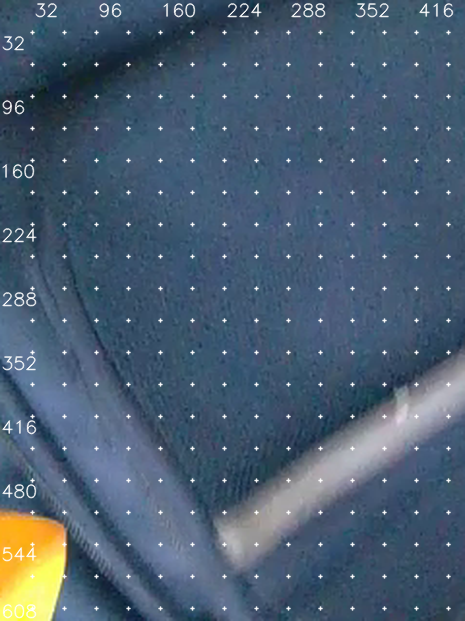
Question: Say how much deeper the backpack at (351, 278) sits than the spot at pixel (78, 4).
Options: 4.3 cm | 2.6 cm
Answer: 2.6 cm

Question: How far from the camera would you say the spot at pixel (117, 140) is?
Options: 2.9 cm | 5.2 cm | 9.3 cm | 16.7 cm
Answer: 16.7 cm

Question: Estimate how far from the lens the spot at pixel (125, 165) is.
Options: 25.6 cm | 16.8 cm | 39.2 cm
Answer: 16.8 cm

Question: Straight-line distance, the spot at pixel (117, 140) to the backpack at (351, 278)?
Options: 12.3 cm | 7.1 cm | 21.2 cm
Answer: 7.1 cm

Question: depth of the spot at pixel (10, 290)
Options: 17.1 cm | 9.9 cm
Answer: 17.1 cm

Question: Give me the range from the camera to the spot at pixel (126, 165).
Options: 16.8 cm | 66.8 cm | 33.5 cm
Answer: 16.8 cm

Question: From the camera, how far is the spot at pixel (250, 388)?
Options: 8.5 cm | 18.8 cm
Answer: 18.8 cm

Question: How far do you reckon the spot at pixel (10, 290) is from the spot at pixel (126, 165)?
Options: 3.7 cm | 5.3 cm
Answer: 3.7 cm

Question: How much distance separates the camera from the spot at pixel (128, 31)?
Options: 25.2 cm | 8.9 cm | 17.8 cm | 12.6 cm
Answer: 17.8 cm

